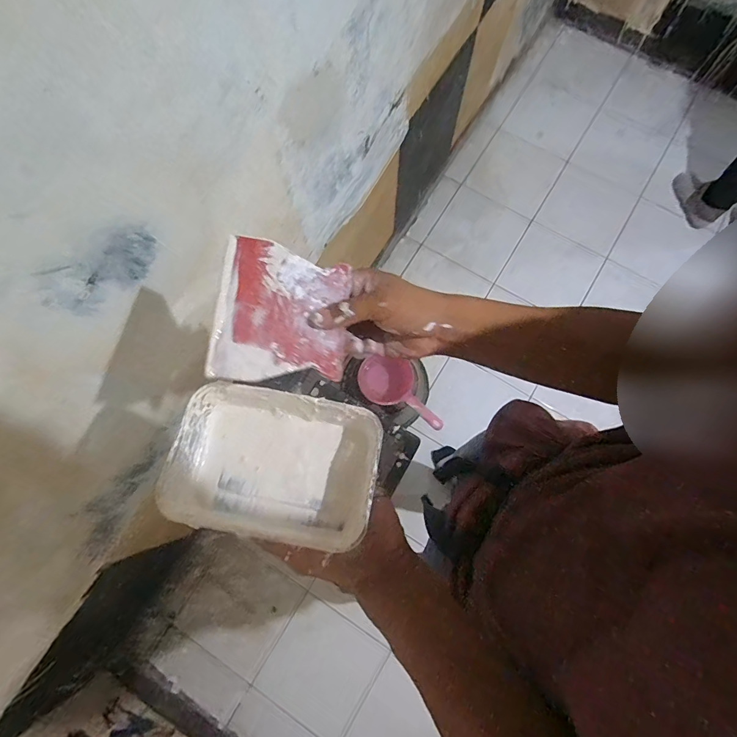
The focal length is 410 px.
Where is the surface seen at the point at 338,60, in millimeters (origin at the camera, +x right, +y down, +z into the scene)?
(-45, -470, 621)

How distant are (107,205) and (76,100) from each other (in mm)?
97

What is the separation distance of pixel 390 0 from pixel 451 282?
832 millimetres

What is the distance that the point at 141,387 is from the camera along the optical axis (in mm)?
623

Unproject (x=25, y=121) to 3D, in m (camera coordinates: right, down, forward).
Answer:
(-0.264, -0.190, 0.314)

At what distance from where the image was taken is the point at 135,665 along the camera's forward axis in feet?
3.715

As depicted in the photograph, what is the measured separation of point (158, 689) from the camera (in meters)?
1.130

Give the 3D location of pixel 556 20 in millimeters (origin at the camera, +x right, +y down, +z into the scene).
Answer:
(712, -1319, 1545)

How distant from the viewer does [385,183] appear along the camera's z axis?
112.2cm

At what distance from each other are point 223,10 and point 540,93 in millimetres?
1521

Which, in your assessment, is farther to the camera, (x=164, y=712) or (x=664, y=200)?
(x=664, y=200)

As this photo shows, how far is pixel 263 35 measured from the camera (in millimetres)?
468

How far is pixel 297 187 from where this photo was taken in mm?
710

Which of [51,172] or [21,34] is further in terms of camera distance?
[51,172]

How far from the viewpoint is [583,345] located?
36.4 centimetres

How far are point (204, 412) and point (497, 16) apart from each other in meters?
1.511

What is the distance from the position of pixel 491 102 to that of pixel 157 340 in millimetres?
1472

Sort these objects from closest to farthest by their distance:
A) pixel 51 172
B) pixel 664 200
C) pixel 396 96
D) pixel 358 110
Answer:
pixel 51 172 → pixel 358 110 → pixel 396 96 → pixel 664 200

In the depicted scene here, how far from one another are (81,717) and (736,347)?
4.704ft

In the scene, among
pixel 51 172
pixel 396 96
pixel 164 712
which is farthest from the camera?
pixel 164 712

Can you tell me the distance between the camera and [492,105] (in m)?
1.479

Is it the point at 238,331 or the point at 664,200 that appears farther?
the point at 664,200

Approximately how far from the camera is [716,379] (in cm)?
33.1
